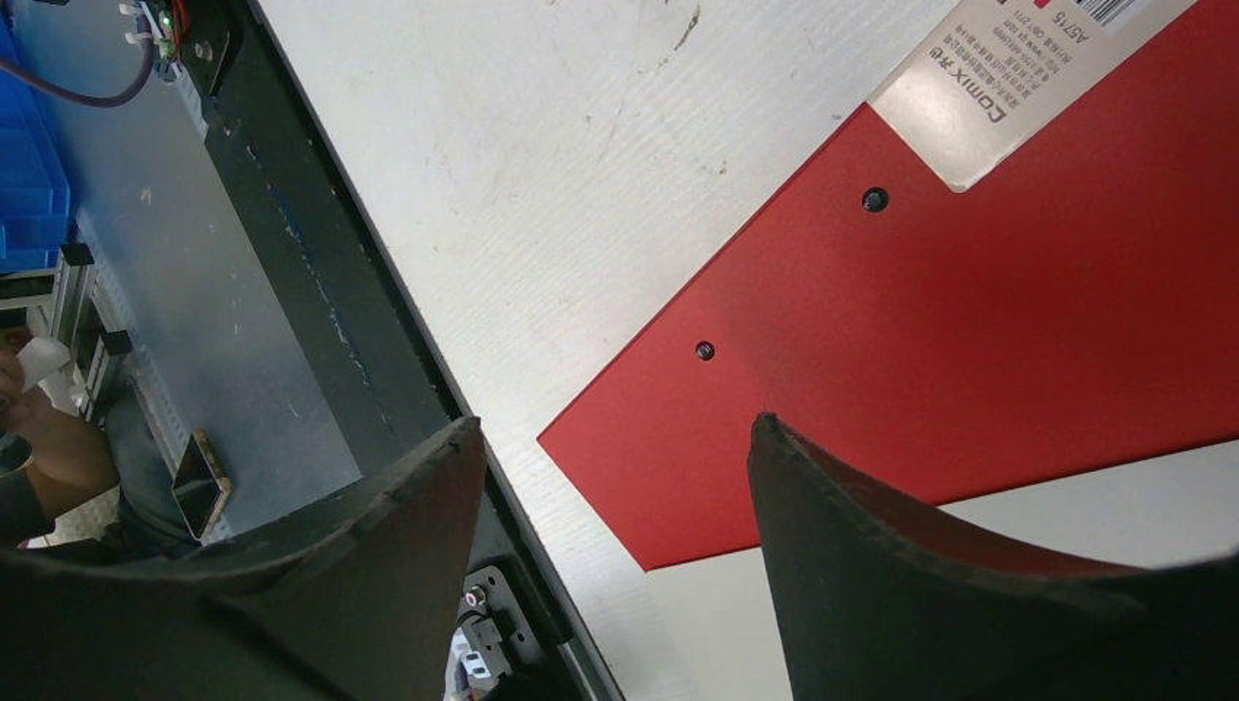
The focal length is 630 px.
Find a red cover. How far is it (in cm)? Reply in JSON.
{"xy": [982, 332], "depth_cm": 19.7}
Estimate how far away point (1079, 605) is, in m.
0.04
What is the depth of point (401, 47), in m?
0.35
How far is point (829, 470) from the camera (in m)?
0.10
